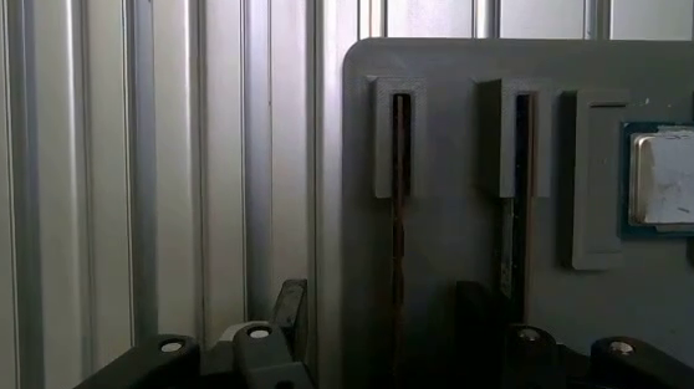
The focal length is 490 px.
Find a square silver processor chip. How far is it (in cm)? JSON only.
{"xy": [679, 162], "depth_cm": 15.3}
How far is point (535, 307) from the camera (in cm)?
16.6
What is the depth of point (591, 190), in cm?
15.6
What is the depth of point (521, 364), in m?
0.096
